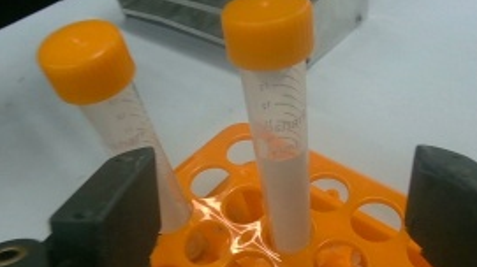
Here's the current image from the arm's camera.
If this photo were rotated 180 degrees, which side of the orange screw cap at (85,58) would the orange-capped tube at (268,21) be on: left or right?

left

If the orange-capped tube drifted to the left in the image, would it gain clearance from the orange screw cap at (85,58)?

no

